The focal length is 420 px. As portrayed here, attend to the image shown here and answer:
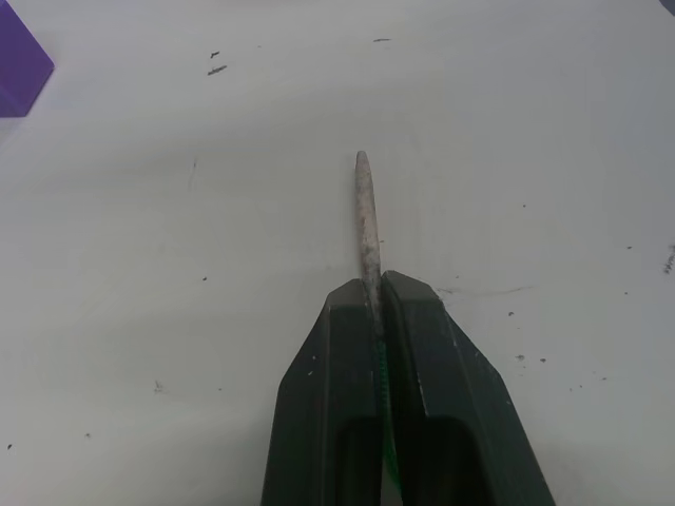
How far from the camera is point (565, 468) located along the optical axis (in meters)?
0.08

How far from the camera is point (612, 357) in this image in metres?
0.09

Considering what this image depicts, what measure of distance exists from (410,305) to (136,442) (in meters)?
0.07

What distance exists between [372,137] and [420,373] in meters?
0.09

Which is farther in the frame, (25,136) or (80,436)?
(25,136)

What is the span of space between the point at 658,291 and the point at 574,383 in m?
0.03

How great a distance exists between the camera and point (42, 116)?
157mm

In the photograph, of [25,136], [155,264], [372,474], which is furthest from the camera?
[25,136]

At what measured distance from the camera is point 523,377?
0.09 meters

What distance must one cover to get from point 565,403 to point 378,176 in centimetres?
7.5

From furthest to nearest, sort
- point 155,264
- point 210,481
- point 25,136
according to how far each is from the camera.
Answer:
point 25,136 > point 155,264 > point 210,481

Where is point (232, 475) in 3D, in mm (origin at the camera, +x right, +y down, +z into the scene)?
(-22, 48, 88)

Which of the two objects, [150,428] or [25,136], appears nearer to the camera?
[150,428]

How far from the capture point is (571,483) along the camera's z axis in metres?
0.08

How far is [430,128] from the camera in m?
0.13

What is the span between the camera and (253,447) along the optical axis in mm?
90

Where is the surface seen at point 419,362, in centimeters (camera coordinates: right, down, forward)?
(1.3, 1.7, 6.6)

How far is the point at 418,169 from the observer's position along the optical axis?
124 mm

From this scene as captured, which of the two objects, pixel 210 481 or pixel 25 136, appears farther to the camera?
pixel 25 136

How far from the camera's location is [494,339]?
0.10 m

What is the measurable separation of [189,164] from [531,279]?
0.11 m

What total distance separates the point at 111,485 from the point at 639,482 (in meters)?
0.11

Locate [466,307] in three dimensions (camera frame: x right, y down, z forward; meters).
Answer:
(0.031, 0.014, 0.102)
